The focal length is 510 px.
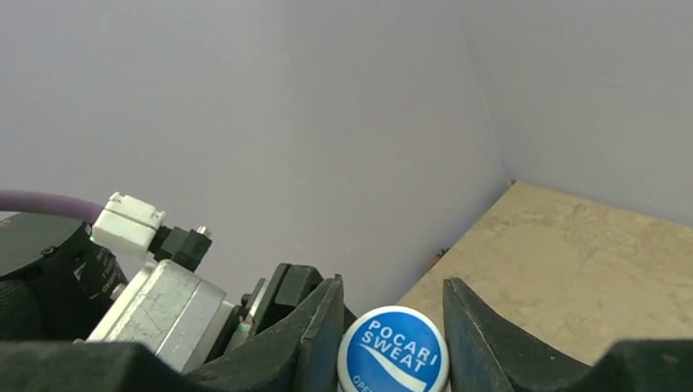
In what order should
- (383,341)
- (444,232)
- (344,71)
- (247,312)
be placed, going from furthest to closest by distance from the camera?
(444,232)
(344,71)
(247,312)
(383,341)

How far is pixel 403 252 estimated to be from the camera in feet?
2.874

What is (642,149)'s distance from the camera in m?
0.694

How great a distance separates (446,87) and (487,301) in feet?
1.166

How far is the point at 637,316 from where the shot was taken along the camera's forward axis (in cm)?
63.8

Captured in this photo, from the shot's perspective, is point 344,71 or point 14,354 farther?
point 344,71

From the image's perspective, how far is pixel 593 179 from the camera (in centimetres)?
80.6

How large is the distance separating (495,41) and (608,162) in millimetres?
265

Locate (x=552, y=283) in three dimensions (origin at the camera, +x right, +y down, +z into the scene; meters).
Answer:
(0.312, 0.132, 0.741)

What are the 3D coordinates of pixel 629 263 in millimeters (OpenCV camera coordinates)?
(415, 100, 705)

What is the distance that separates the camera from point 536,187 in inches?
36.28

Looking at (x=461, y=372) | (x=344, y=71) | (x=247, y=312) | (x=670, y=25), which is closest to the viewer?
(x=461, y=372)

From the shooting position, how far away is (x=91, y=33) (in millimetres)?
558

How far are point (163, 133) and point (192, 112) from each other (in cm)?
4.2

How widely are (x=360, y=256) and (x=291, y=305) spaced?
2.016ft

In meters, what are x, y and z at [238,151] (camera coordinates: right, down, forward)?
(-0.139, -0.058, 0.677)

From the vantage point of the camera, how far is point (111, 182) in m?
0.608

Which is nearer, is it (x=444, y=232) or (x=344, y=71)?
(x=344, y=71)

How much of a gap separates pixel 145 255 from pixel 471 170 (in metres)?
0.796

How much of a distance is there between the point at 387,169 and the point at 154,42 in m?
0.384

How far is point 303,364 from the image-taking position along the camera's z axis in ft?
0.275

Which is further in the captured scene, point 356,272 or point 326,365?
point 356,272

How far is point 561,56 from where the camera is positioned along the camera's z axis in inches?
27.73
